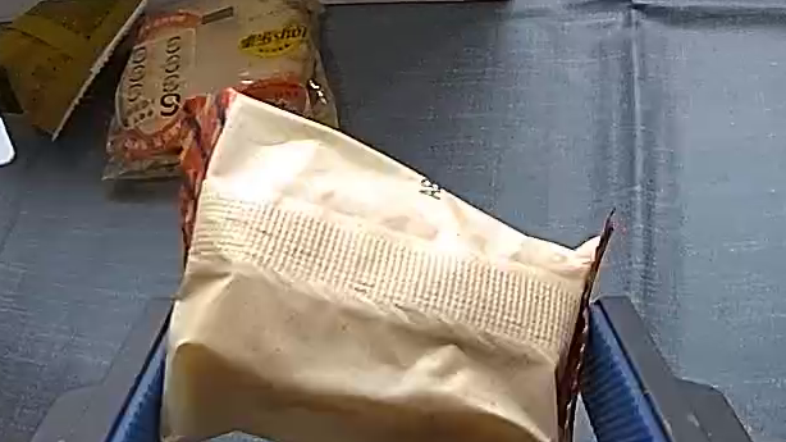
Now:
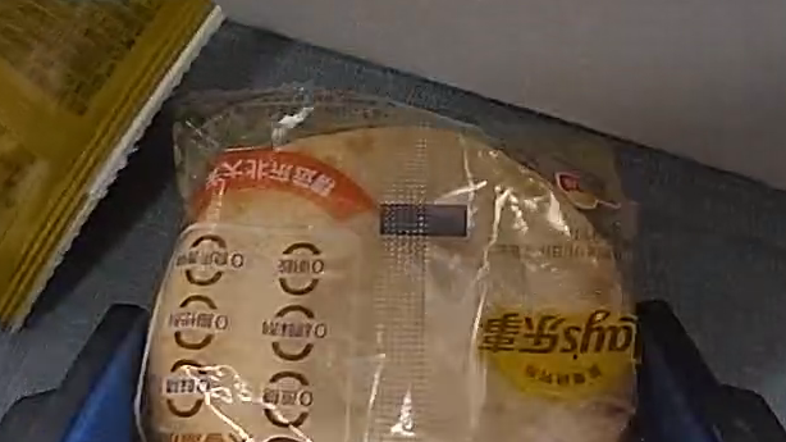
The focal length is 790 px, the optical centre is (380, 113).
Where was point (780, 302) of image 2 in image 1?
[412, 44]
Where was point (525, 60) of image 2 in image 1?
out of view
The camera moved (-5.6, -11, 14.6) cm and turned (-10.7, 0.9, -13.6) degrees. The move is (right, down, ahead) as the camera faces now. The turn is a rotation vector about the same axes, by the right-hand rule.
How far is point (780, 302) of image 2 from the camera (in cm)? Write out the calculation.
Same point in image 1: (412, 44)
Lens distortion: too large to triangulate
Depth ≈ 13.1 cm
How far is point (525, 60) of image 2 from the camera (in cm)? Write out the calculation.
Same point in image 1: out of view, so can't triangulate
Depth ≈ 14.2 cm
